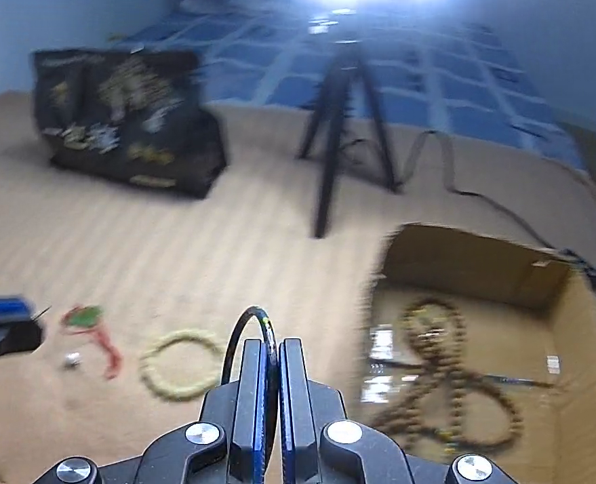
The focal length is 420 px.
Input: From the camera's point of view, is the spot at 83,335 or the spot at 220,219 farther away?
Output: the spot at 220,219
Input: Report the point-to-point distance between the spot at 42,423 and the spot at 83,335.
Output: 3 inches
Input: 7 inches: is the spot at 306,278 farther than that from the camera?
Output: yes
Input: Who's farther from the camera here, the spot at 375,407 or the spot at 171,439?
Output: the spot at 375,407
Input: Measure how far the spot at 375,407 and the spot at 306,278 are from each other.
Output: 5 inches
